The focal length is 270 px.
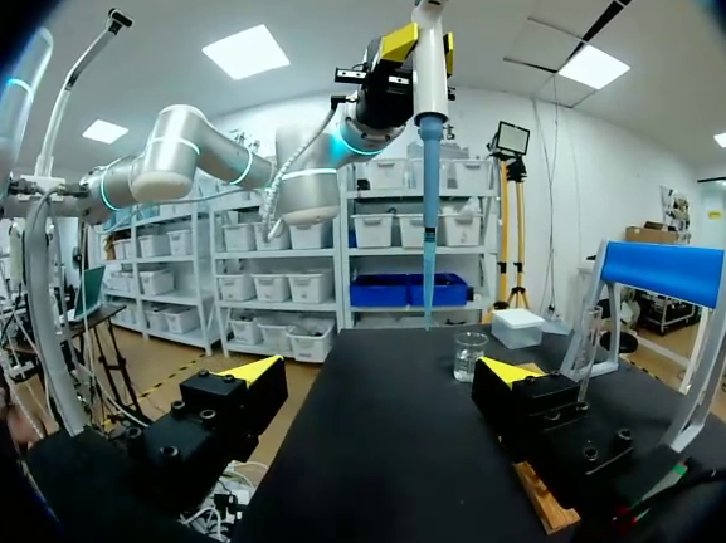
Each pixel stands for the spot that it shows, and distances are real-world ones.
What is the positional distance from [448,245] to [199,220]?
2.33 meters

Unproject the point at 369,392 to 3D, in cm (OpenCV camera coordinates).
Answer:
(0.9, 21.9, 44.5)

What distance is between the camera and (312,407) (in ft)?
1.30

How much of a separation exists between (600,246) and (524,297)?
5.874 feet

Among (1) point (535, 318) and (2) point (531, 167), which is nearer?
(1) point (535, 318)

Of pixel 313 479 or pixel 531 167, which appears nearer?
pixel 313 479

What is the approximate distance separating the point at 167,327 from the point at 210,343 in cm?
78.5

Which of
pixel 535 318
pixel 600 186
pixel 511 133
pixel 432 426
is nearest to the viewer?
pixel 432 426

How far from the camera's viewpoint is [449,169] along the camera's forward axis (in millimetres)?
1818

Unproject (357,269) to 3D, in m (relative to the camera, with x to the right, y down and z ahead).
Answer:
(-0.047, -0.018, 2.469)

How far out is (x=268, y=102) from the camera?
2.40 meters

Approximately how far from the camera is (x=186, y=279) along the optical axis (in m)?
2.72

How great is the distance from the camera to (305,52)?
1625mm

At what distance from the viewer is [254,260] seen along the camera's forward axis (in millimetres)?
2526

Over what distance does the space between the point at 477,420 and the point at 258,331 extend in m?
2.23

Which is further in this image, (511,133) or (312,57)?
(312,57)

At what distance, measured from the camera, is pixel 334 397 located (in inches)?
16.83

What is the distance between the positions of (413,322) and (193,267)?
8.337 ft

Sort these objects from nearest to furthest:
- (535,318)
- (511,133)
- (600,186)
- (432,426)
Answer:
(432,426) < (535,318) < (511,133) < (600,186)

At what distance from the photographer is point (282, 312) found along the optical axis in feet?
7.65

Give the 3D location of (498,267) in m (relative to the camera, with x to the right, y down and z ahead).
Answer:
(0.972, -0.030, 1.732)

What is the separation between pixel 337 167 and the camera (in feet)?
1.43

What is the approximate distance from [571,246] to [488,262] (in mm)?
1075
